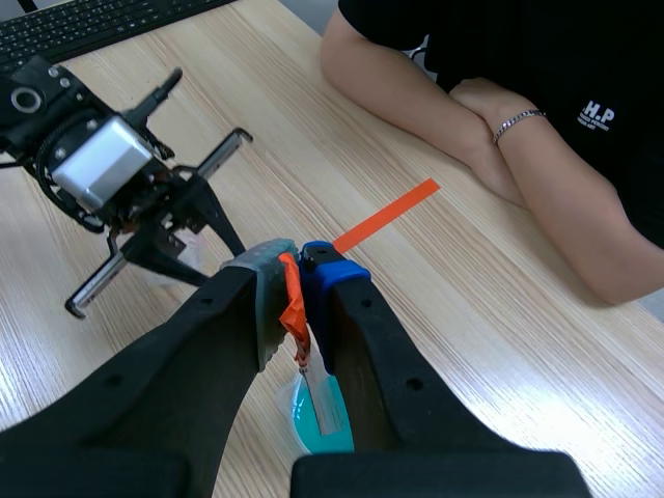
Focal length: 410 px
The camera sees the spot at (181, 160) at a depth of 53 cm.
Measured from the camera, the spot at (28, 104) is 25 cm away.
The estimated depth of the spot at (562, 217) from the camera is 44 cm.
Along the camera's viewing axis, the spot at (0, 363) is 40 cm out.
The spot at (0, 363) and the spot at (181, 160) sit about 30 cm from each other.
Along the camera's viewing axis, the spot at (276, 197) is 51 cm out.
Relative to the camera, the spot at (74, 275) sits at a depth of 45 cm.
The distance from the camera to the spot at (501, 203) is 51 cm.
